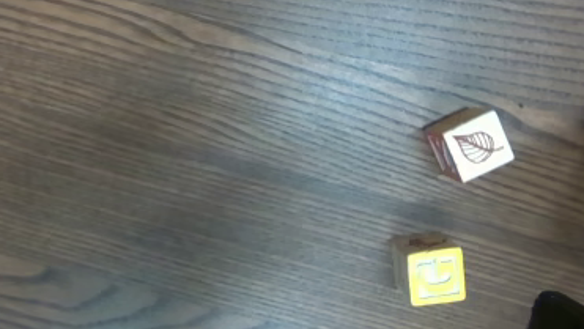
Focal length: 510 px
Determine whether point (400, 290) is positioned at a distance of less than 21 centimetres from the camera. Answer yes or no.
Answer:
No.
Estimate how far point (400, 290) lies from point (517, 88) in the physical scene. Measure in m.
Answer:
Just about 0.137 metres.
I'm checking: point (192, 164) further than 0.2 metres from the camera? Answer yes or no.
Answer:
Yes.
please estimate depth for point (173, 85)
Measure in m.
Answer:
0.286 metres, roughly.
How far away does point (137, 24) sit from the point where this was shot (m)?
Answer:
It's roughly 0.280 metres from the lens.
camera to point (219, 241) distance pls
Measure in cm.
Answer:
About 30.0 centimetres.
